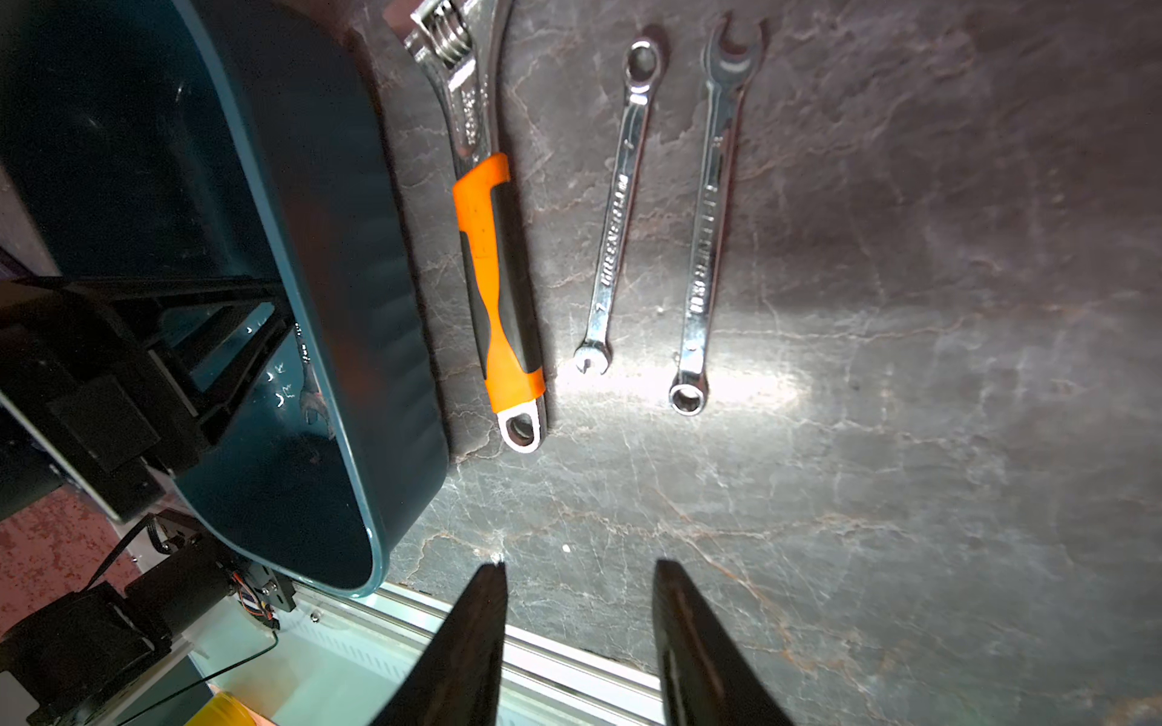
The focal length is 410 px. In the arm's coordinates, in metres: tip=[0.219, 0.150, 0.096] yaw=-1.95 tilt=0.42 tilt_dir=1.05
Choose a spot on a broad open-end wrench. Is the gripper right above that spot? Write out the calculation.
Broad open-end wrench: at (728, 69)
Where the gripper would land: (662, 405)
Gap right in the picture ≈ 0.010 m
Gap up in the picture ≈ 0.110 m
Picture right, in the arm's axes = (cos(yaw), sin(yaw)) = (cos(-1.95), sin(-1.95)) = (-0.370, -0.929)
Picture up, in the arm's axes = (-sin(yaw), cos(yaw)) = (0.929, -0.370)
Move = gap right × picture right + gap up × picture up = 0.010 × (-0.370, -0.929) + 0.110 × (0.929, -0.370) = (0.098, -0.050) m
Target = tip + move = (0.219, 0.150) + (0.098, -0.050) = (0.317, 0.100) m
Distance to move = √(0.098² + (-0.050)²) = 0.110 m
Lined up (within 0.02 m)? 0.110 ≥ 0.02, so no
